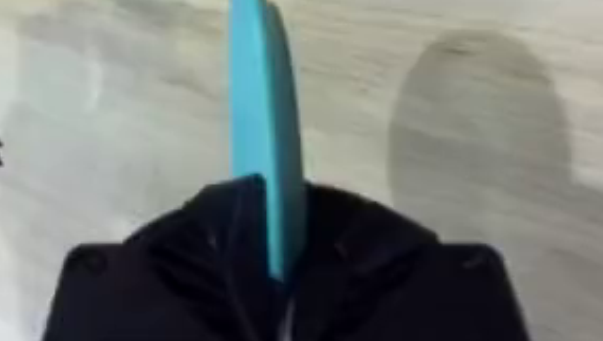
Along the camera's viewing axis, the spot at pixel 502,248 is 34.4 cm out.
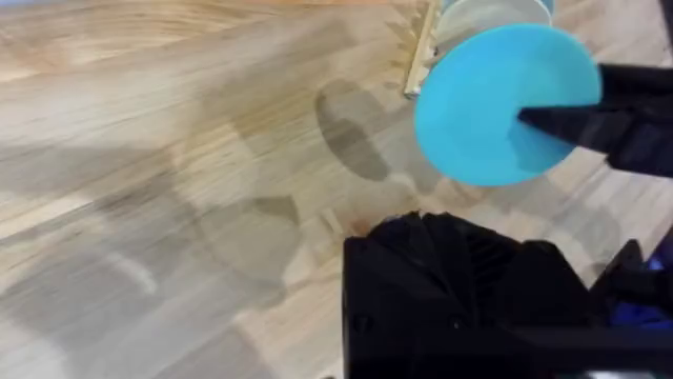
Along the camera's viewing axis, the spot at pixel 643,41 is 77.3 cm out.
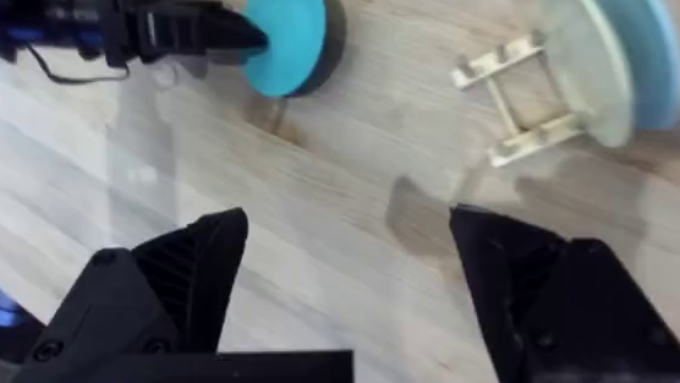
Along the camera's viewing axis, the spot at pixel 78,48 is 39.6 cm out.
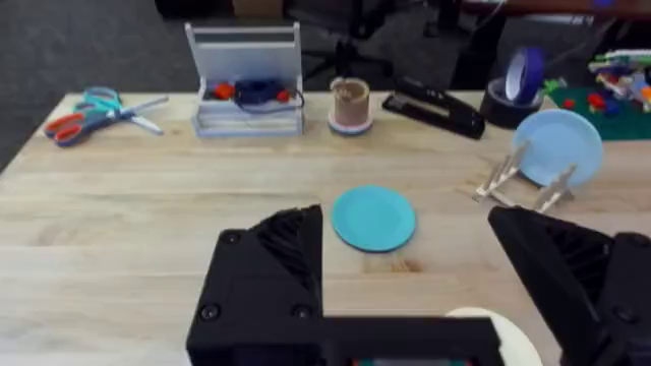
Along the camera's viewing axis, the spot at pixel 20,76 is 247.6 cm out.
